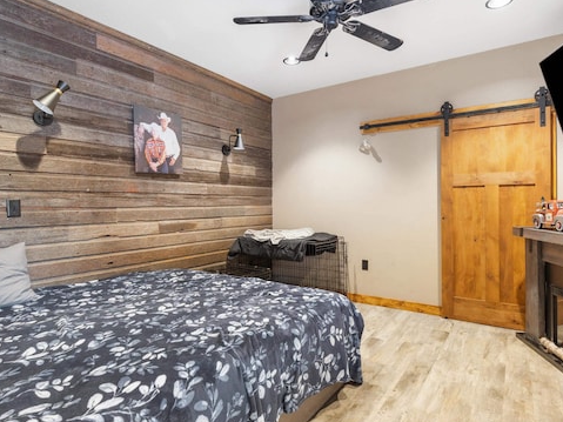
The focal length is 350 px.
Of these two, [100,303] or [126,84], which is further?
[126,84]

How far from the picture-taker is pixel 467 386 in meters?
2.23

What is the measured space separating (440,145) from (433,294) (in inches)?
59.6

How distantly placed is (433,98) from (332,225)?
5.84ft

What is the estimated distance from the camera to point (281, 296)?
2.15 meters

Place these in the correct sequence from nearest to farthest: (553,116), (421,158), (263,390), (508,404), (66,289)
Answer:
1. (263,390)
2. (508,404)
3. (66,289)
4. (553,116)
5. (421,158)

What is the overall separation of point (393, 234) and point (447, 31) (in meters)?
2.00

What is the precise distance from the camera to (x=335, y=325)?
2.03 meters

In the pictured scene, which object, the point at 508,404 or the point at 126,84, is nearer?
the point at 508,404

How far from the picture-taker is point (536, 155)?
9.70ft

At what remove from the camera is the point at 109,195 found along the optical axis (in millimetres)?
2899

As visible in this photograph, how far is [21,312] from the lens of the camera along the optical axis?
1968 millimetres

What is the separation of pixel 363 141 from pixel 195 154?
184 centimetres

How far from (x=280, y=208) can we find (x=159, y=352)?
3.31 metres

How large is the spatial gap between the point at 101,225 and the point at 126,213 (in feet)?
0.74

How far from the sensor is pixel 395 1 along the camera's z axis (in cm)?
195

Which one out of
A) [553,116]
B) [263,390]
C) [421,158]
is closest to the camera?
[263,390]

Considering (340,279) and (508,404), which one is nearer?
(508,404)

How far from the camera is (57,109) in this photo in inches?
101

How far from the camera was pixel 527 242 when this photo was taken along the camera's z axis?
283 centimetres

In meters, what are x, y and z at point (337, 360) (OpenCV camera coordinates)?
(0.32, 0.85, 2.01)

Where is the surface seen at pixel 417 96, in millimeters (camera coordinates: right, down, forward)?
(1427, -1193, 3558)

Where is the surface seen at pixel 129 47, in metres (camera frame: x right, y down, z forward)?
(-1.29, -1.40, 3.01)
